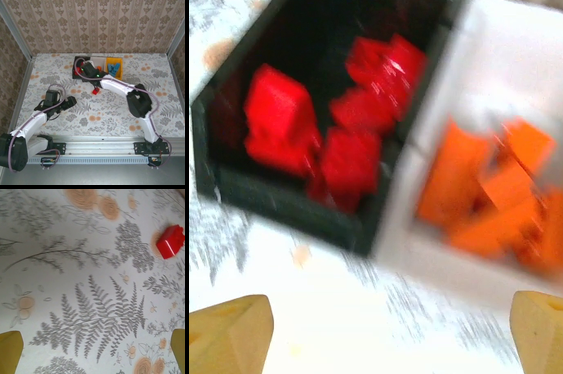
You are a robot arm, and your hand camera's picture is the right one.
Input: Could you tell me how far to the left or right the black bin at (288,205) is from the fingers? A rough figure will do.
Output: Something like 0.06 m left.
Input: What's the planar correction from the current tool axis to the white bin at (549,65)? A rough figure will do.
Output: Needs 0.11 m right and 0.06 m up to point at the white bin at (549,65).
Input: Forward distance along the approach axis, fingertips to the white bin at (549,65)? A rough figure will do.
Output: 0.16 m from the fingertips.
